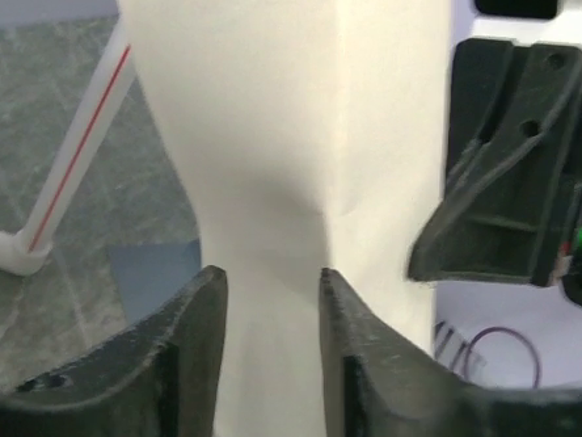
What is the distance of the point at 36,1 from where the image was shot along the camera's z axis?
75.1 centimetres

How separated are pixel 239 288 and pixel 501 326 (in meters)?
0.782

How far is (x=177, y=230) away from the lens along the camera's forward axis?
2.330 feet

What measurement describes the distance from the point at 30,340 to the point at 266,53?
487mm

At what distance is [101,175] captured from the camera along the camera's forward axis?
0.691 m

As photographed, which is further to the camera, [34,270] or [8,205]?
[8,205]

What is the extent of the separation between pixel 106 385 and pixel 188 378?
0.021m

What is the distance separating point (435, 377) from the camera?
0.078m

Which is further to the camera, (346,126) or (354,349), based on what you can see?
(346,126)

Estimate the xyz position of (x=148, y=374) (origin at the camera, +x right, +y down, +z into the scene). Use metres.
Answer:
(-0.020, 0.022, 0.080)

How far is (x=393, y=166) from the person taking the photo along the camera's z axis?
0.169m

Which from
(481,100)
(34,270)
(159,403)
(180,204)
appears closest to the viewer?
(159,403)

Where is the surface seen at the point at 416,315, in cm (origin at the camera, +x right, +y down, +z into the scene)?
(4.5, 3.5, 20.2)

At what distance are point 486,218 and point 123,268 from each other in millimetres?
494

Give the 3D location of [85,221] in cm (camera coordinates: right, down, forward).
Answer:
(-23.2, 0.3, 64.1)

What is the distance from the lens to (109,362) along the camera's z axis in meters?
0.085

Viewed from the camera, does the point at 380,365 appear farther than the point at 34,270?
No

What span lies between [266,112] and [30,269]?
480 millimetres

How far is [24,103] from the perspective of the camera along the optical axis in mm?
687

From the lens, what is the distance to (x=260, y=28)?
0.453ft

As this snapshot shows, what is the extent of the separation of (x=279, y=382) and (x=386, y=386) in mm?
123

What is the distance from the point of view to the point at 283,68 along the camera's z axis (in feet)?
0.461

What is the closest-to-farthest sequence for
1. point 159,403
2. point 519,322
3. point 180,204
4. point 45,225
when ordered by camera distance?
1. point 159,403
2. point 45,225
3. point 180,204
4. point 519,322
